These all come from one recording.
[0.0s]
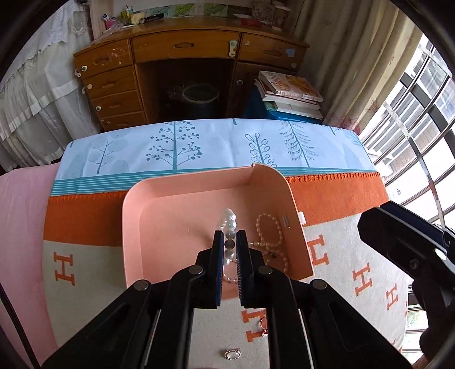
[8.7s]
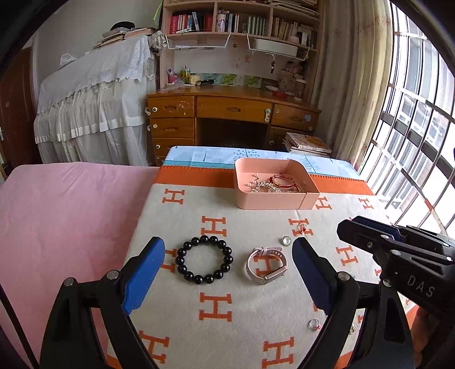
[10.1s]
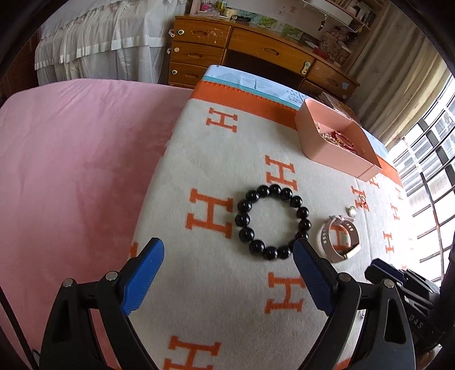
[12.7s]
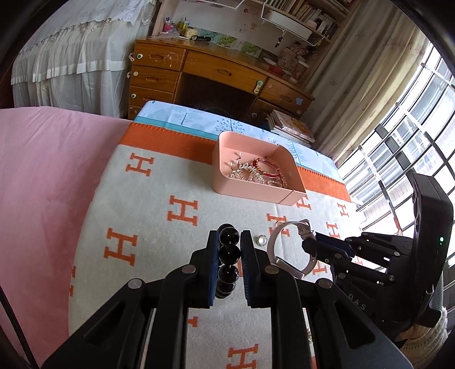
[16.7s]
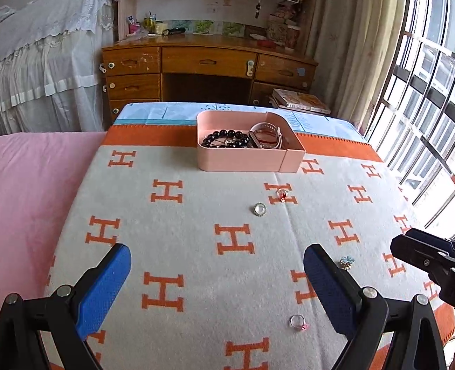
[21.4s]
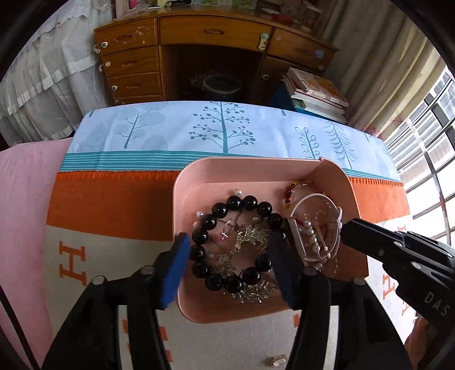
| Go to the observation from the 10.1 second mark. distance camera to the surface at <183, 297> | 13.2 cm |
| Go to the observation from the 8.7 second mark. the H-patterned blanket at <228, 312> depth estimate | 20.3 cm |
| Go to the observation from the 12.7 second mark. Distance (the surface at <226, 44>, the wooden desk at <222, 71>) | 55.5 cm |
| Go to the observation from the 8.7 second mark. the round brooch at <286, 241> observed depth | 29.8 cm |
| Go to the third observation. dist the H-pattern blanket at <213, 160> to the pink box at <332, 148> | 17.8 cm |
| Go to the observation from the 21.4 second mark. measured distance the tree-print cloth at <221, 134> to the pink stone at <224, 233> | 12.5 cm |
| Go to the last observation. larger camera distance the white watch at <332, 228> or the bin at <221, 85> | the bin |
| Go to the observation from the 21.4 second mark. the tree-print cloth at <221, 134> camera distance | 21.5 cm |
